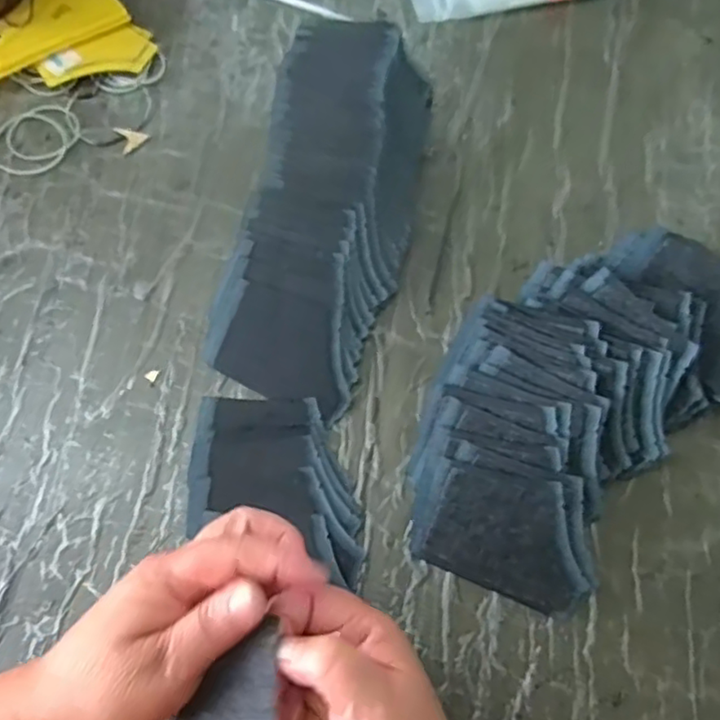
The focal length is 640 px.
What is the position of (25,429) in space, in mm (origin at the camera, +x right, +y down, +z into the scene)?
(-218, 46, 404)

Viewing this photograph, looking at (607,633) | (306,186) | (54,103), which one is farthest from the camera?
(54,103)

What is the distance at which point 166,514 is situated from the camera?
390 mm

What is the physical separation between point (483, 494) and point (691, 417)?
0.152 metres

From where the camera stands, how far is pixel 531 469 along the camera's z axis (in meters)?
0.391

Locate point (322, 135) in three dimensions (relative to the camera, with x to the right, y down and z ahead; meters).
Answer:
(-0.027, -0.151, 0.451)

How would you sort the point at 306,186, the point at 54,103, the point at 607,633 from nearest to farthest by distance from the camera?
1. the point at 607,633
2. the point at 306,186
3. the point at 54,103

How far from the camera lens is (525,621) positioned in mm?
380

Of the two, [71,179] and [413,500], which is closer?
[413,500]

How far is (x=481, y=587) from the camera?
15.21 inches

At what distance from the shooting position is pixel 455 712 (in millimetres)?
359

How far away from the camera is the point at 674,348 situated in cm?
40.4

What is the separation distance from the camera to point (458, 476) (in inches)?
15.34

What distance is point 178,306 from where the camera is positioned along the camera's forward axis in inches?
17.60

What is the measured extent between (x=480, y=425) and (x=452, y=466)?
0.104 ft

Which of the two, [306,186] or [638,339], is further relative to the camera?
[306,186]

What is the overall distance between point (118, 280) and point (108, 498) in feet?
0.506

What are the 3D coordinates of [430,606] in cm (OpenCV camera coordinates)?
(4.2, 15.1, 38.1)

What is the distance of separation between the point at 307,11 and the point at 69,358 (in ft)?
1.110

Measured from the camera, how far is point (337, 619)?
0.280 metres

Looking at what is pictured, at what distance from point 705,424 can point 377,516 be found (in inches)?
9.06

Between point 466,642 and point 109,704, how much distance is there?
0.211 metres

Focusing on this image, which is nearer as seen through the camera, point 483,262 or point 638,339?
point 638,339
